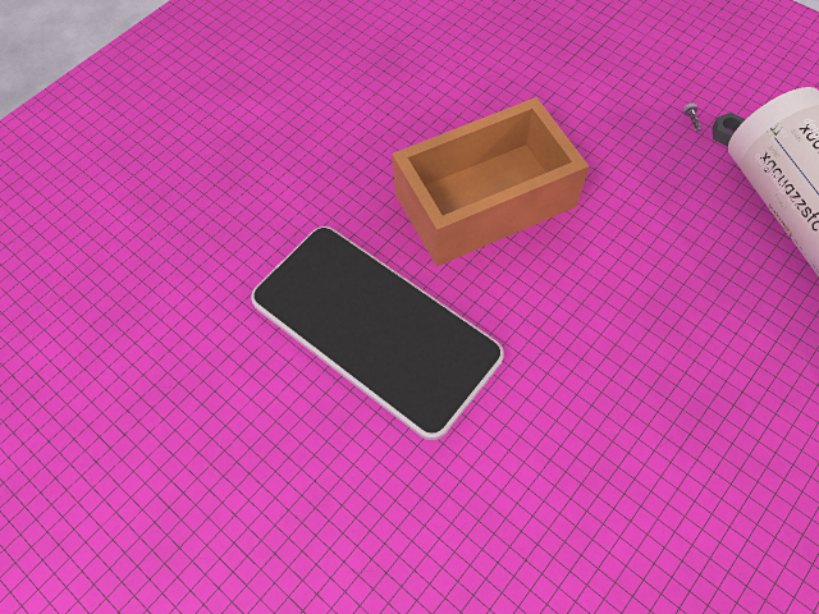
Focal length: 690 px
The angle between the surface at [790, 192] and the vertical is 18 deg.
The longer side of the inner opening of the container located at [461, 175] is 0.088 m.
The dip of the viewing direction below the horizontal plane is 63 deg.
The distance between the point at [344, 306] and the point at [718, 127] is 0.282 m.
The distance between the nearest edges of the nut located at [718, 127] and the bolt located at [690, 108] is 0.009 m.
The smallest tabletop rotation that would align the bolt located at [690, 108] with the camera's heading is 4 deg.
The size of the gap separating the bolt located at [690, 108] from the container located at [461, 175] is 0.104 m.
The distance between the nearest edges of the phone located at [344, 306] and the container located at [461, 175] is 0.021 m.
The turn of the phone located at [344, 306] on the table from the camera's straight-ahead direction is 48 deg.
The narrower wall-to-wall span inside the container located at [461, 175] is 0.048 m.
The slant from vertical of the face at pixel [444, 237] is 0 deg.
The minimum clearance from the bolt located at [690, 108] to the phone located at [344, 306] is 0.215 m.
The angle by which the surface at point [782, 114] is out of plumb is 61 deg.
